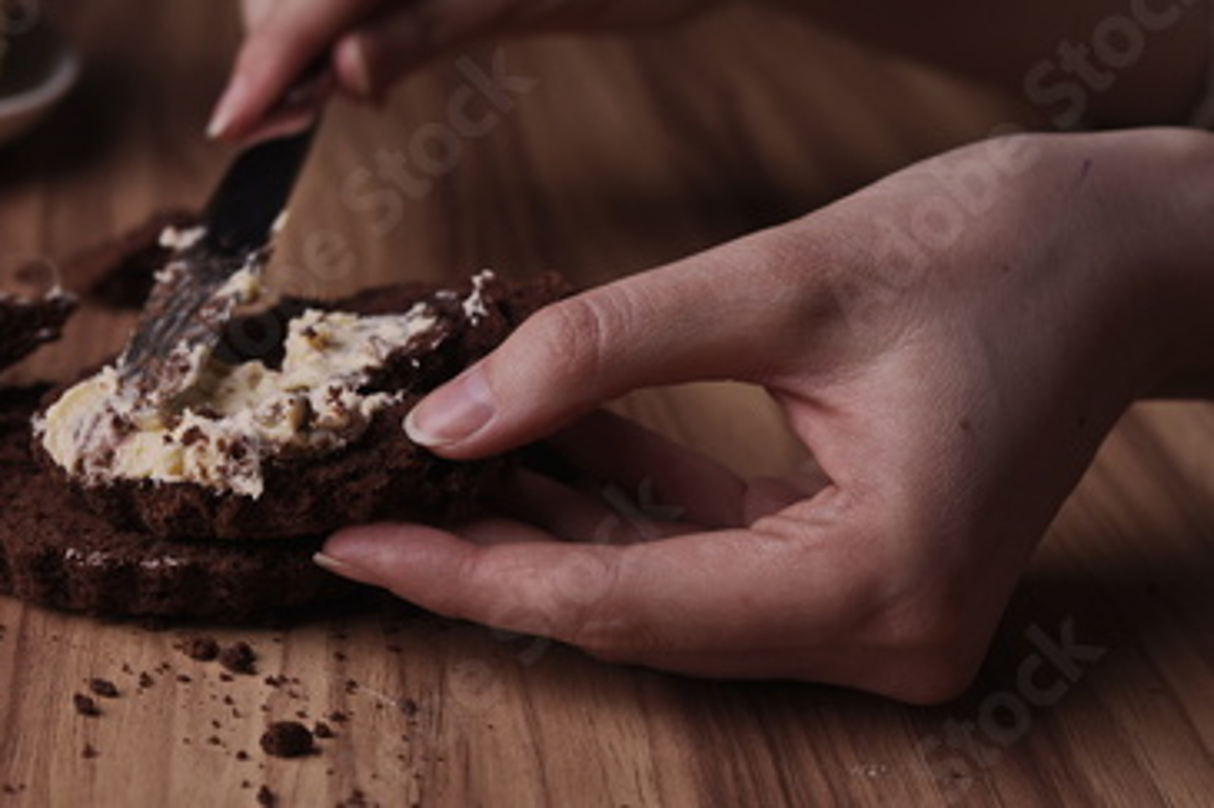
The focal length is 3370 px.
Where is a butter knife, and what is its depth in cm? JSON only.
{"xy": [224, 247], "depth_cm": 57.2}
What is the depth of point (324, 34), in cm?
63.3
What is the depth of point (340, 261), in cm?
63.5
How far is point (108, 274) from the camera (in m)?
0.601
